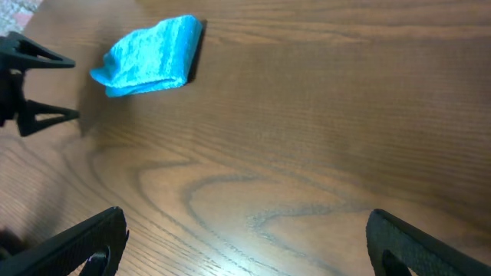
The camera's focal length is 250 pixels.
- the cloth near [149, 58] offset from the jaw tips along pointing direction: 12.1 inches
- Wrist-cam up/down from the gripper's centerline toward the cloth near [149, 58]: up
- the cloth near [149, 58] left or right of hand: left
